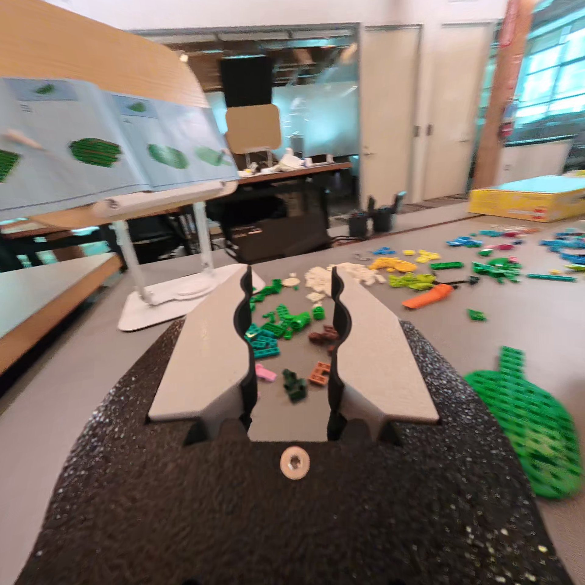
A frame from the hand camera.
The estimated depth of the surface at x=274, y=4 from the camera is 2910 millimeters.
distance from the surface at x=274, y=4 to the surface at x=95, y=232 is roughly 3481 millimeters
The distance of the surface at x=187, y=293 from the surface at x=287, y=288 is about 169 millimeters.
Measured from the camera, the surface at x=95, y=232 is 1568 millimeters away.
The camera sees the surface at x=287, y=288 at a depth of 408 millimeters.
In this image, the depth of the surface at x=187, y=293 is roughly 414 millimeters.
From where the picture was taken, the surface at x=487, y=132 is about 2980 millimeters away.
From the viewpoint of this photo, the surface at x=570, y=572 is 111 millimeters away.
